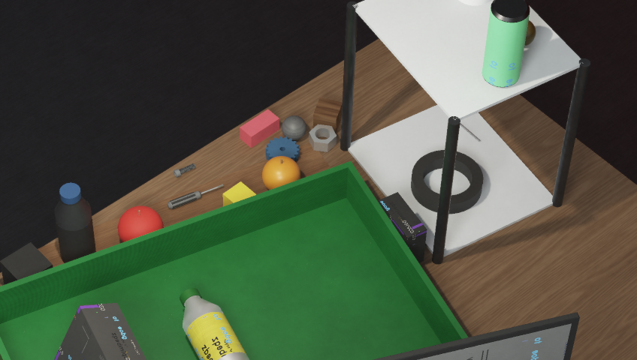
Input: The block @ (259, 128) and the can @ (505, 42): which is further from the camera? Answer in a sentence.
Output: I'd go with the block.
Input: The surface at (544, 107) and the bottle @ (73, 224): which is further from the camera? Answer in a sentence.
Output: I'd go with the surface at (544, 107).
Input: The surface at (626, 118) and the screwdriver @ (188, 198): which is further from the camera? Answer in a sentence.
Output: I'd go with the surface at (626, 118).
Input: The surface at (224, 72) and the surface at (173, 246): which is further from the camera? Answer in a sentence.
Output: I'd go with the surface at (224, 72).
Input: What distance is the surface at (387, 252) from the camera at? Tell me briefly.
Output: 2.60 m.
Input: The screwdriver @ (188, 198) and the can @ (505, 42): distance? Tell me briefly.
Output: About 0.59 m.
